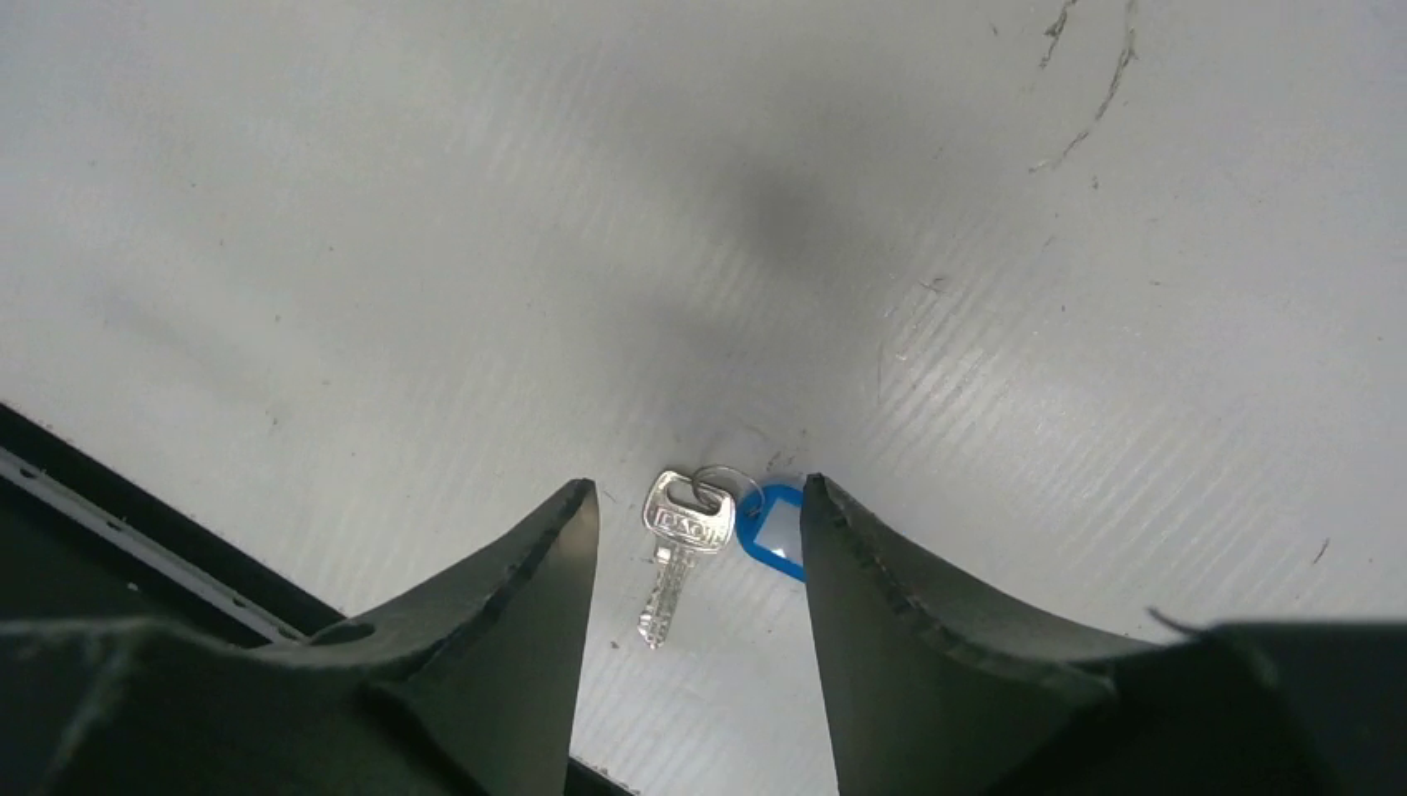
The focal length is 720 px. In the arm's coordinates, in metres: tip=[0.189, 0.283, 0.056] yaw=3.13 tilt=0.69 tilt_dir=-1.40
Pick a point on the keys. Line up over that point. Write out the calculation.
Keys: pixel (679, 556)
Going straight down, the gripper lands at: (723, 440)
Offset right in the picture ~ -0.013 m
Offset up in the picture ~ -0.033 m
Picture right, in the arm's axes = (cos(yaw), sin(yaw)) = (cos(3.13), sin(3.13)) = (-1.000, 0.012)
Picture up, in the arm's axes = (-sin(yaw), cos(yaw)) = (-0.012, -1.000)
Move = offset right * picture right + offset up * picture up = -0.013 * (-1.000, 0.012) + (-0.033) * (-0.012, -1.000) = (0.013, 0.033) m
New position = tip + move = (0.189, 0.283) + (0.013, 0.033) = (0.202, 0.316) m
Length of the move = sqrt(0.013**2 + 0.033**2) = 0.035 m
Lined up already (within 0.02 m)? 0.035 >= 0.02, so no
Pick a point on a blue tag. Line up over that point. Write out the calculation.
Blue tag: pixel (777, 531)
Going straight down, the gripper lands at: (723, 440)
Offset right in the picture ~ 0.014 m
Offset up in the picture ~ -0.025 m
Picture right, in the arm's axes = (cos(yaw), sin(yaw)) = (cos(3.13), sin(3.13)) = (-1.000, 0.012)
Picture up, in the arm's axes = (-sin(yaw), cos(yaw)) = (-0.012, -1.000)
Move = offset right * picture right + offset up * picture up = 0.014 * (-1.000, 0.012) + (-0.025) * (-0.012, -1.000) = (-0.014, 0.025) m
New position = tip + move = (0.189, 0.283) + (-0.014, 0.025) = (0.175, 0.308) m
Length of the move = sqrt((-0.014)**2 + 0.025**2) = 0.029 m
Lined up already (within 0.02 m)? 0.029 >= 0.02, so no
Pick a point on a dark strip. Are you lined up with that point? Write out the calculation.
Dark strip: pixel (98, 498)
Going straight down, the gripper lands at: (723, 440)
Offset right in the picture ~ -0.206 m
Offset up in the picture ~ -0.027 m
Picture right, in the arm's axes = (cos(yaw), sin(yaw)) = (cos(3.13), sin(3.13)) = (-1.000, 0.012)
Picture up, in the arm's axes = (-sin(yaw), cos(yaw)) = (-0.012, -1.000)
Move = offset right * picture right + offset up * picture up = -0.206 * (-1.000, 0.012) + (-0.027) * (-0.012, -1.000) = (0.206, 0.025) m
New position = tip + move = (0.189, 0.283) + (0.206, 0.025) = (0.395, 0.308) m
Length of the move = sqrt(0.206**2 + 0.025**2) = 0.208 m
Lined up (within 0.02 m)? 0.208 >= 0.02, so no
